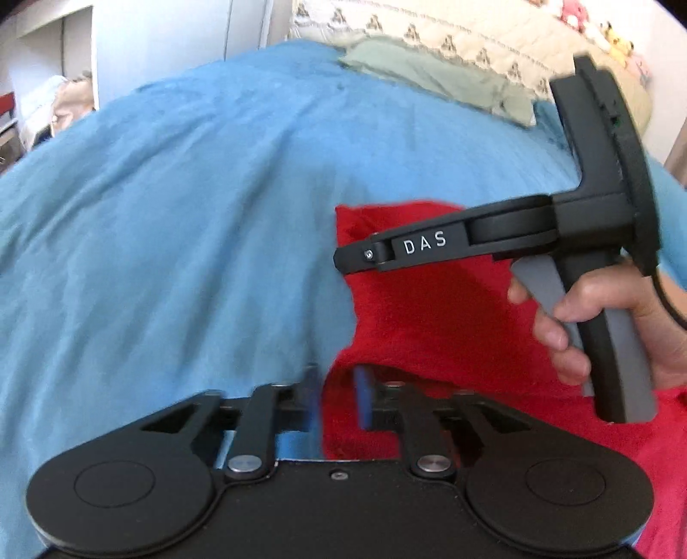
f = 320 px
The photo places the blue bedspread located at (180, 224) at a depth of 20.8cm.
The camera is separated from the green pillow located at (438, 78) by 77.4cm.
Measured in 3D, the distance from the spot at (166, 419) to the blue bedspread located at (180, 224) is 17.1cm.
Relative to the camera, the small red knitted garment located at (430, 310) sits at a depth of 19.1cm.
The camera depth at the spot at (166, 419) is 7.8cm.
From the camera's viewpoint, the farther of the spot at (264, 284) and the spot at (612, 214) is the spot at (264, 284).
